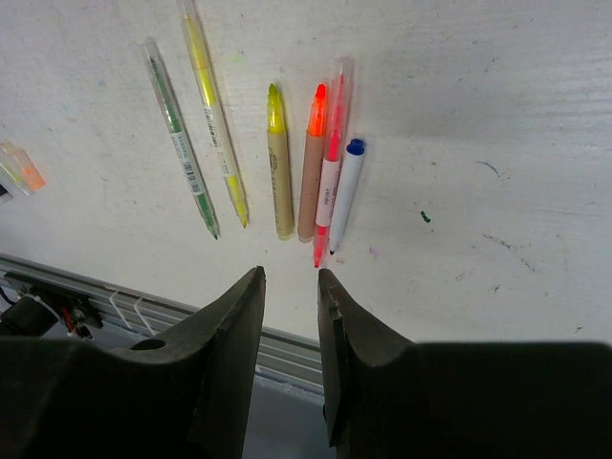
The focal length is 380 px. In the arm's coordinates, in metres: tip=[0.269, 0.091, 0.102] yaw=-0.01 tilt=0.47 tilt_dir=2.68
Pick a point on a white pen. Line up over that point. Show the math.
White pen: pixel (354, 160)
Spot straight below the gripper: (360, 174)
Error right in the picture ≈ -0.003 m
Error up in the picture ≈ 0.010 m
Picture right, in the arm's axes = (cos(yaw), sin(yaw)) = (cos(-0.01), sin(-0.01)) = (1.000, -0.010)
Picture up, in the arm's axes = (-sin(yaw), cos(yaw)) = (0.010, 1.000)
Move = error right * picture right + error up * picture up = -0.003 * (1.000, -0.010) + 0.010 * (0.010, 1.000) = (-0.003, 0.010) m
Goal = tip + move = (0.269, 0.091) + (-0.003, 0.010) = (0.266, 0.101) m
Length of the move = sqrt((-0.003)^2 + 0.010^2) = 0.010 m
Lined up before the move (within 0.02 m)? 0.010 < 0.02, so yes
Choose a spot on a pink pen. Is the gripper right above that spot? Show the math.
Pink pen: pixel (342, 81)
Spot straight below the gripper: (360, 174)
Error right in the picture ≈ -0.013 m
Error up in the picture ≈ 0.049 m
Picture right, in the arm's axes = (cos(yaw), sin(yaw)) = (cos(-0.01), sin(-0.01)) = (1.000, -0.010)
Picture up, in the arm's axes = (-sin(yaw), cos(yaw)) = (0.010, 1.000)
Move = error right * picture right + error up * picture up = -0.013 * (1.000, -0.010) + 0.049 * (0.010, 1.000) = (-0.013, 0.049) m
Goal = tip + move = (0.269, 0.091) + (-0.013, 0.049) = (0.256, 0.140) m
Length of the move = sqrt((-0.013)^2 + 0.049^2) = 0.051 m
Lined up (within 0.02 m)? 0.051 >= 0.02, so no
